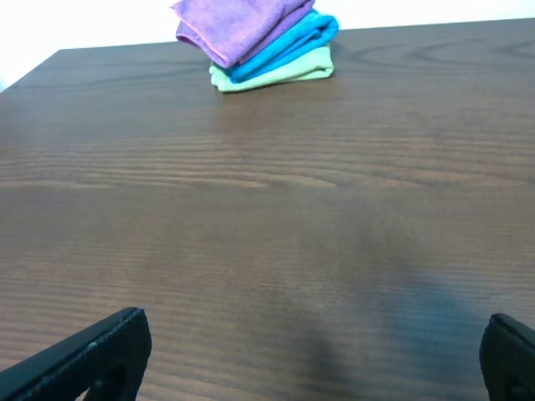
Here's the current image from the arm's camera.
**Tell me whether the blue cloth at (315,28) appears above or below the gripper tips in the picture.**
In the picture, the blue cloth at (315,28) is above the gripper tips.

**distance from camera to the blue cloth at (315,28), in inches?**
Estimated at 17 in.

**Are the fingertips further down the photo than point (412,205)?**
Yes.

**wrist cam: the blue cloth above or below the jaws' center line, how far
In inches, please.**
Target offset 3 in up.

